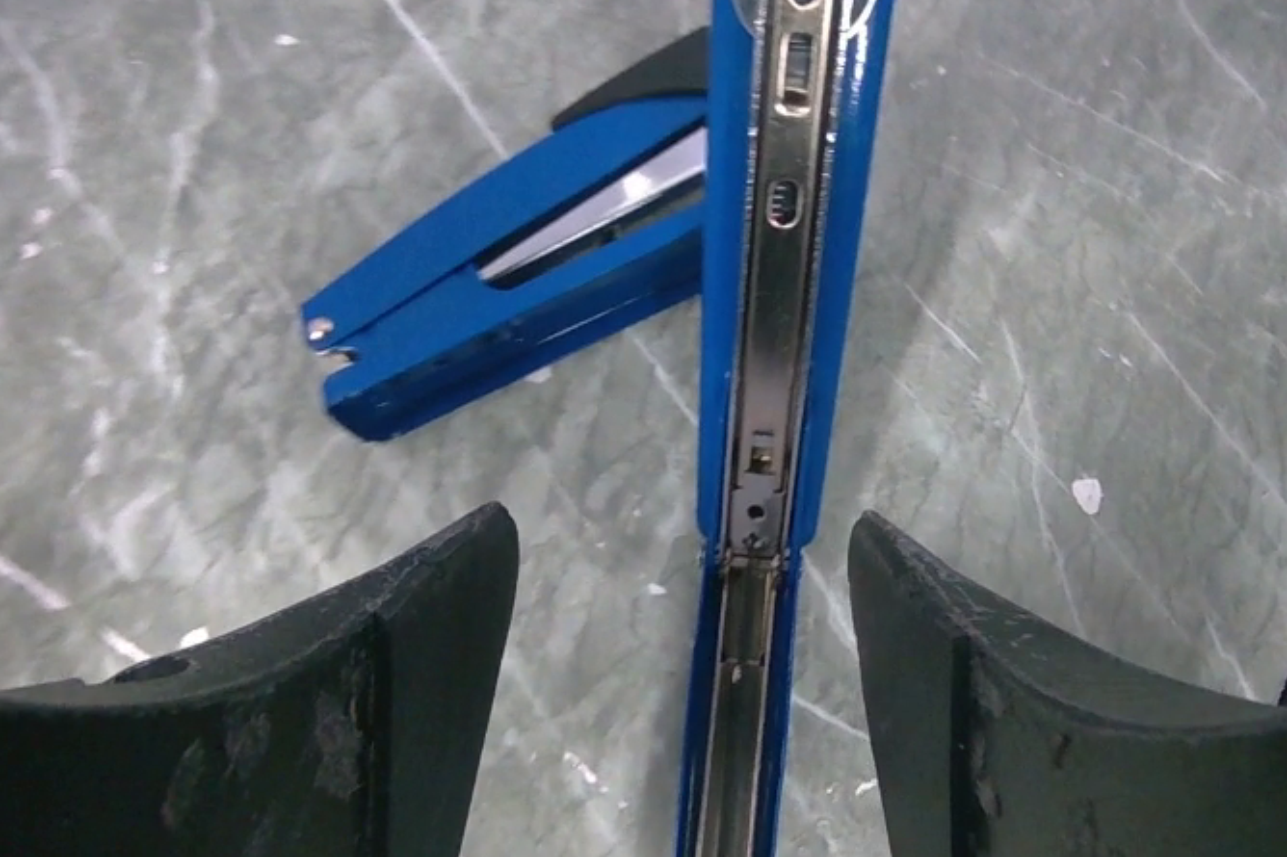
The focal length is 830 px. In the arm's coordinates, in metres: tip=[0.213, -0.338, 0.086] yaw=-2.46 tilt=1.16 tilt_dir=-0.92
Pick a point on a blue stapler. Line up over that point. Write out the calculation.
Blue stapler: pixel (550, 257)
Where the gripper would land: (670, 573)
Error right in the picture ≈ -0.034 m
Error up in the picture ≈ 0.078 m
Picture right, in the arm's axes = (cos(yaw), sin(yaw)) = (cos(-2.46), sin(-2.46)) = (-0.777, -0.630)
Picture up, in the arm's axes = (-sin(yaw), cos(yaw)) = (0.630, -0.777)
Move = error right × picture right + error up × picture up = -0.034 × (-0.777, -0.630) + 0.078 × (0.630, -0.777) = (0.076, -0.039) m
Target = tip + move = (0.213, -0.338) + (0.076, -0.039) = (0.289, -0.377) m
Length of the move = √(0.076² + (-0.039)²) = 0.085 m
Lined up to begin with (within 0.02 m)? 0.085 ≥ 0.02, so no
